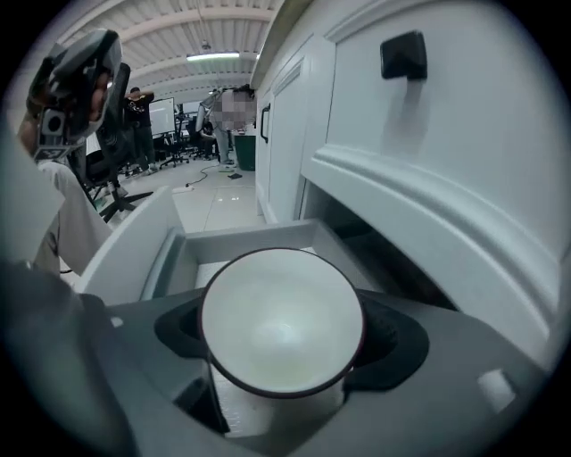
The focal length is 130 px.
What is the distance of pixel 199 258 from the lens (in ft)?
0.645

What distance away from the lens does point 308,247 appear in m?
0.241

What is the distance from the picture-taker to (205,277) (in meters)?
0.188

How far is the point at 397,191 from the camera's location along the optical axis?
2.67 inches

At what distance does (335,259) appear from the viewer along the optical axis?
0.605 ft

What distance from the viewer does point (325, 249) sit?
20.8 centimetres

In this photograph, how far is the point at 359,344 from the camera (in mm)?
50
